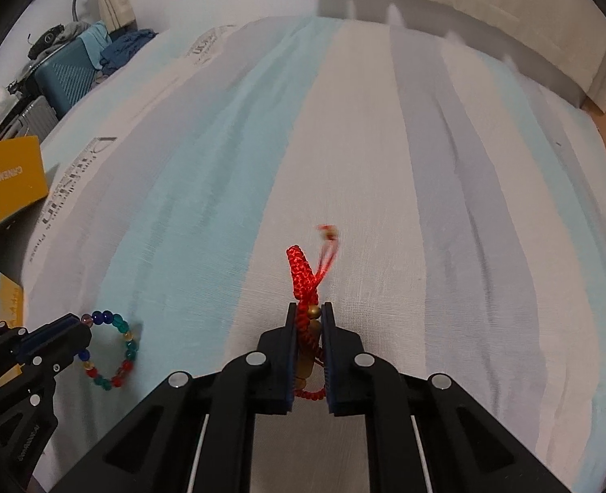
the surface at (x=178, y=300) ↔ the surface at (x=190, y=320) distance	2 centimeters
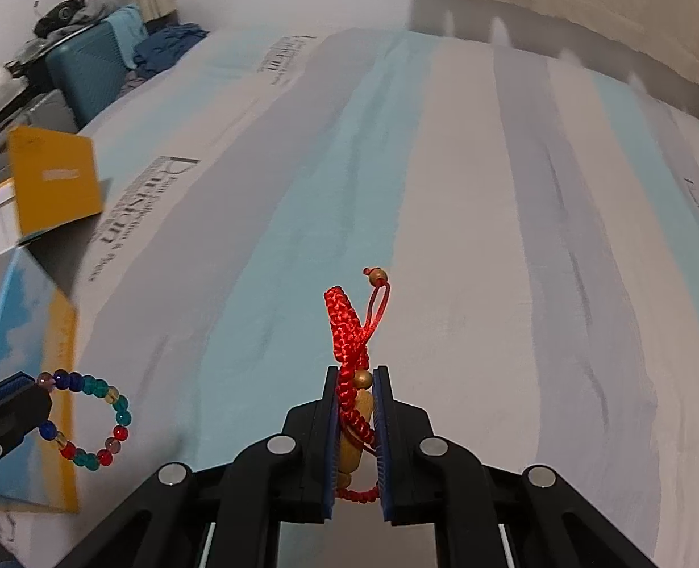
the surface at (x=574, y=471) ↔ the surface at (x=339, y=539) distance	19 centimeters
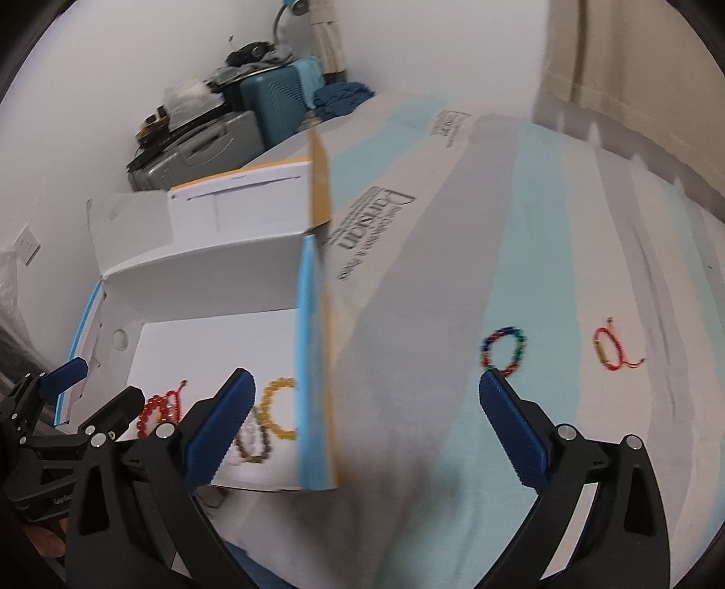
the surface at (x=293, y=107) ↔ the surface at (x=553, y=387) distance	113 centimeters
